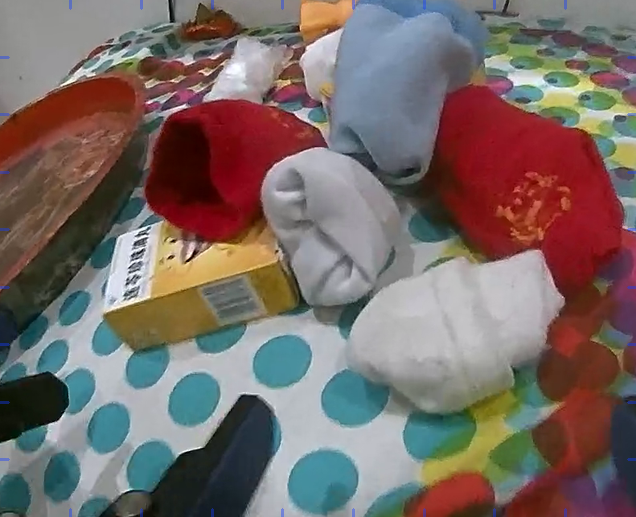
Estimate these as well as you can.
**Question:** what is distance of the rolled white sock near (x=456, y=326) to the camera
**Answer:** About 14.4 centimetres

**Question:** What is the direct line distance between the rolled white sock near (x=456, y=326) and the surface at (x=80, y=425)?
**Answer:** About 17.5 centimetres

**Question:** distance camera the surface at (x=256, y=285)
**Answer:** About 20.0 centimetres

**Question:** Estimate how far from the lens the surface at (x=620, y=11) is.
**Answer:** About 32.1 centimetres

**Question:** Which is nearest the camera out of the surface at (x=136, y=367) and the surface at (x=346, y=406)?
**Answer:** The surface at (x=346, y=406)

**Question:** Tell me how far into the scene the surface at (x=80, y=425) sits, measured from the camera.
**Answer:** About 20.3 centimetres

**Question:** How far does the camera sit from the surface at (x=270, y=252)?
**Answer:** About 19.7 centimetres

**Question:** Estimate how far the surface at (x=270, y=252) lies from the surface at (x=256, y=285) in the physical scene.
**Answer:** About 1.5 centimetres

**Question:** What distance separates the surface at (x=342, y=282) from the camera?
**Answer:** About 18.1 centimetres

